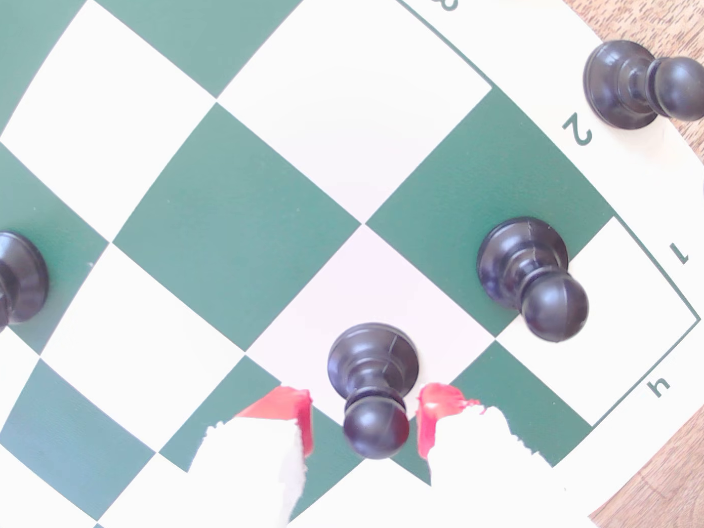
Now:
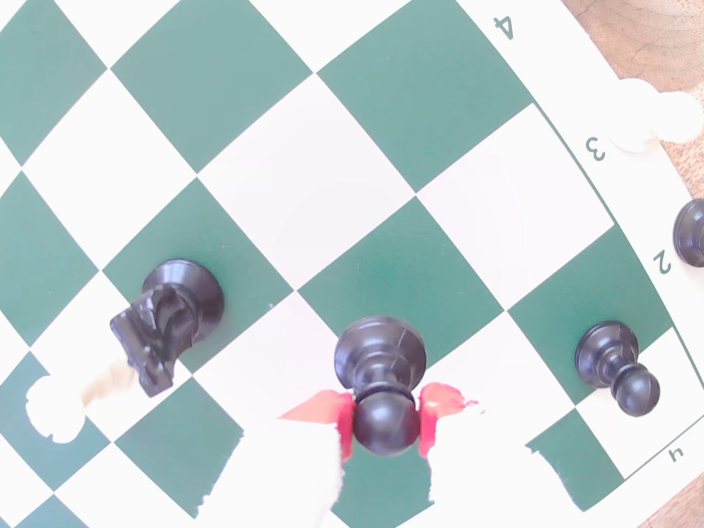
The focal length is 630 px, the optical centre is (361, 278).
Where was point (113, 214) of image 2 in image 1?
out of view
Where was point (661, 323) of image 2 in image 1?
[595, 212]
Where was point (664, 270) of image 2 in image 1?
[582, 140]
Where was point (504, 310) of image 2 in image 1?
[362, 222]
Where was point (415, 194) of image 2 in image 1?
[216, 101]
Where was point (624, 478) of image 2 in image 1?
[592, 425]
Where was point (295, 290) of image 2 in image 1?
[110, 242]
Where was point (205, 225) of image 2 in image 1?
[15, 188]
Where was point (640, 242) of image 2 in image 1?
[538, 107]
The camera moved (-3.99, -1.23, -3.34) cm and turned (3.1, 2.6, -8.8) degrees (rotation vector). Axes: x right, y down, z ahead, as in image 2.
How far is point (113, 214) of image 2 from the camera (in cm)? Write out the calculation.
In image 1: out of view, so can't triangulate
Depth by eye ≈ 14.6 cm
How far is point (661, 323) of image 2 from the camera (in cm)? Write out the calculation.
In image 1: (595, 212)
Lens distortion: too large to triangulate
Depth by eye ≈ 15.5 cm
